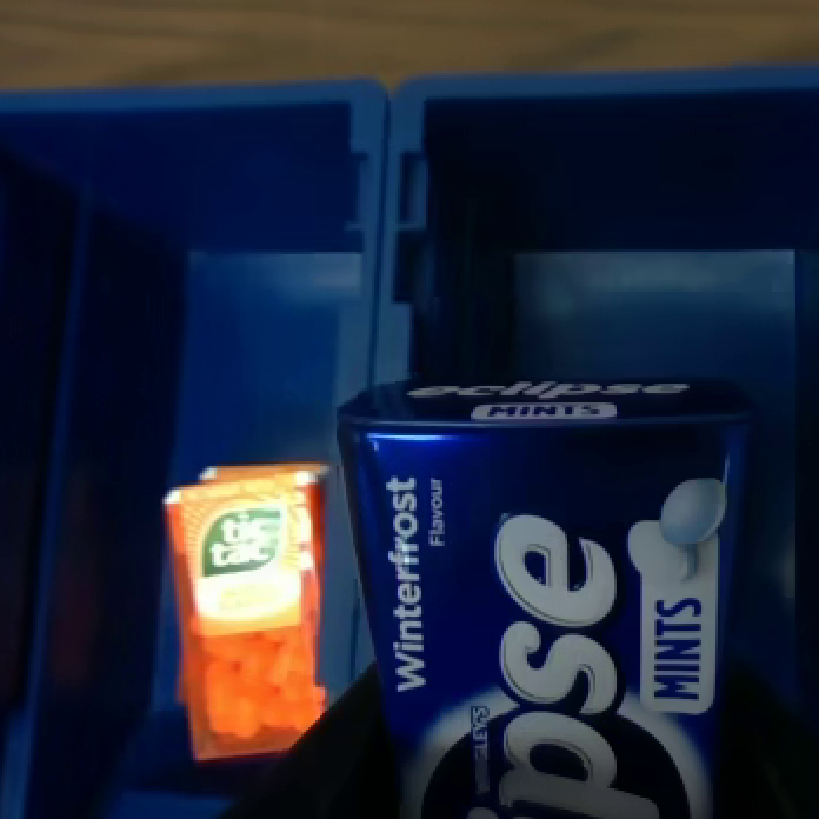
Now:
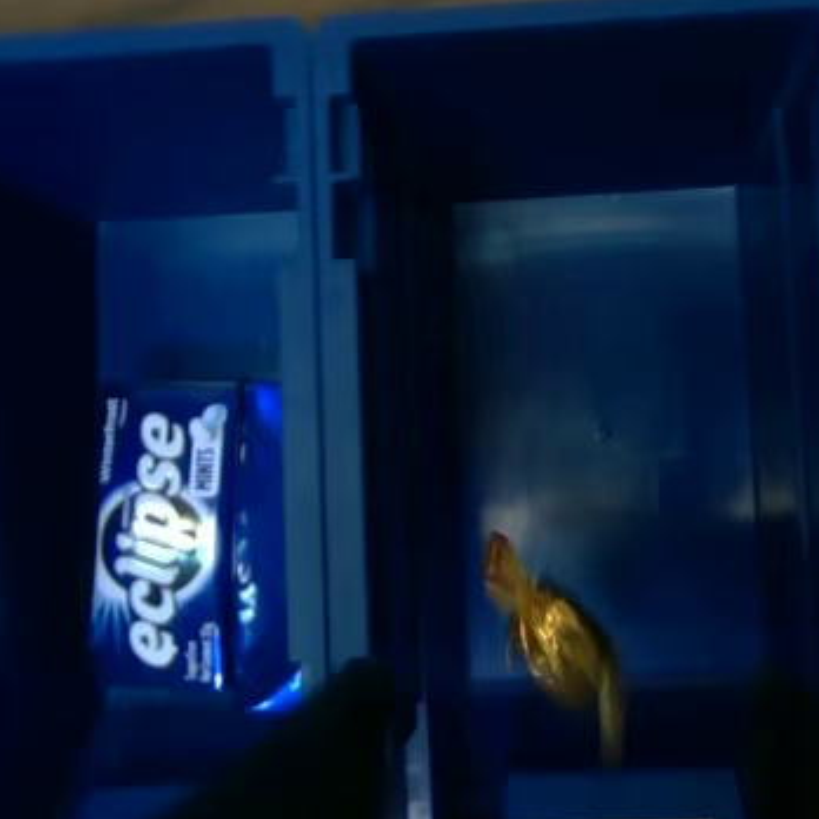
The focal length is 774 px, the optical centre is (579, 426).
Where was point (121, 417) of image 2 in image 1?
moved
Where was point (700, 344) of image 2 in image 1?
out of view
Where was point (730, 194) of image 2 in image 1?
out of view
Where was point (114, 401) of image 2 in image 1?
moved
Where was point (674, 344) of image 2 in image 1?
out of view
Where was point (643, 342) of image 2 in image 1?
out of view
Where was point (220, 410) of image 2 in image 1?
moved
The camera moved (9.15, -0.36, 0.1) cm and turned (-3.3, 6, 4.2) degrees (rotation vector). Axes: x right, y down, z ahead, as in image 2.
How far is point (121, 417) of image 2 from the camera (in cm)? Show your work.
In image 1: it moved, so can't triangulate
Depth ≈ 19.1 cm
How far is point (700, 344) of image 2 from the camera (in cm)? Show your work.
In image 1: out of view, so can't triangulate
Depth ≈ 21.3 cm
